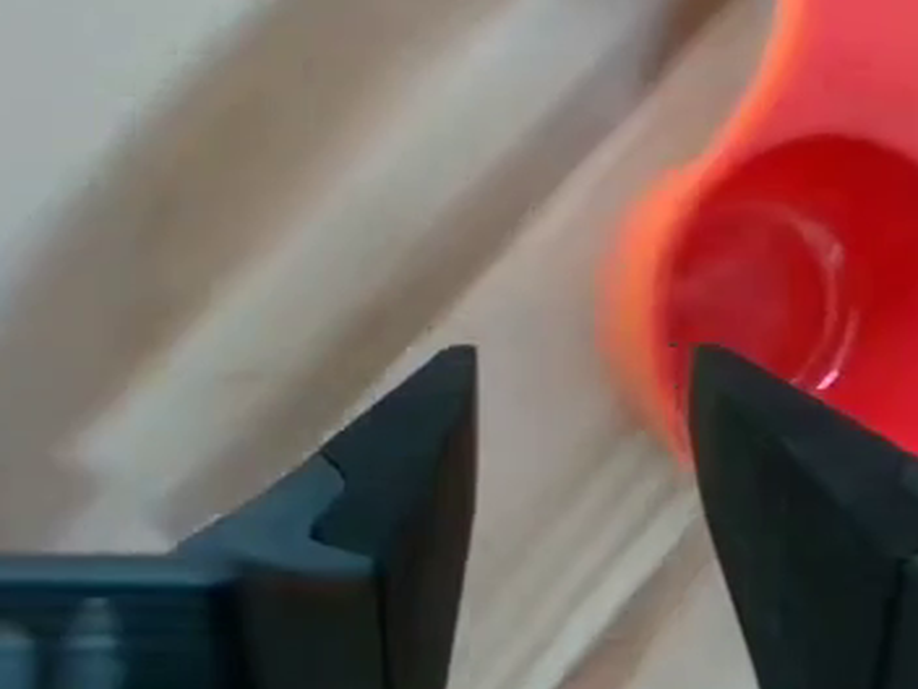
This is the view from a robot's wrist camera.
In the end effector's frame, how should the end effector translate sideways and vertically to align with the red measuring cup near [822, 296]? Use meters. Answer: 0.068 m to the right, 0.032 m down.
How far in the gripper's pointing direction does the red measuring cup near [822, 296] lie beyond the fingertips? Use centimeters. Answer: Roughly 10.3 cm.
